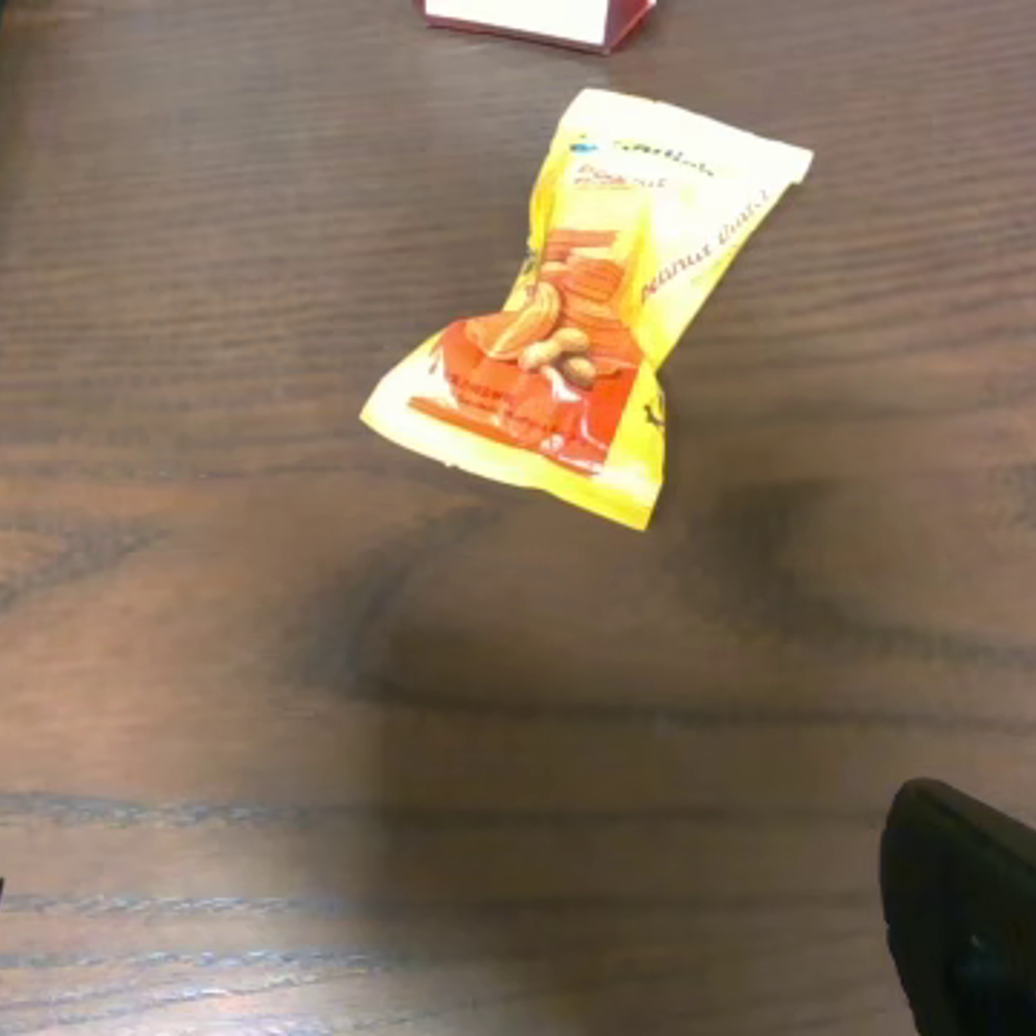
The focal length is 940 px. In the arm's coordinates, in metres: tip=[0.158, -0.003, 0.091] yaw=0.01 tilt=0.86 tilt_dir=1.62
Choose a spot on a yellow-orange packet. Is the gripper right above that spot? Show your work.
Yellow-orange packet: at (525, 392)
Where the gripper would land: (443, 896)
Gap right in the picture ~ 0.018 m
Gap up in the picture ~ 0.097 m
Picture right, in the arm's axes = (cos(yaw), sin(yaw)) = (cos(0.01), sin(0.01)) = (1.000, 0.010)
Picture up, in the arm's axes = (-sin(yaw), cos(yaw)) = (-0.010, 1.000)
Move = gap right * picture right + gap up * picture up = 0.018 * (1.000, 0.010) + 0.097 * (-0.010, 1.000) = (0.017, 0.097) m
Target = tip + move = (0.158, -0.003) + (0.017, 0.097) = (0.175, 0.094) m
Distance to move = sqrt(0.017**2 + 0.097**2) = 0.098 m
Lined up (within 0.02 m)? 0.098 >= 0.02, so no
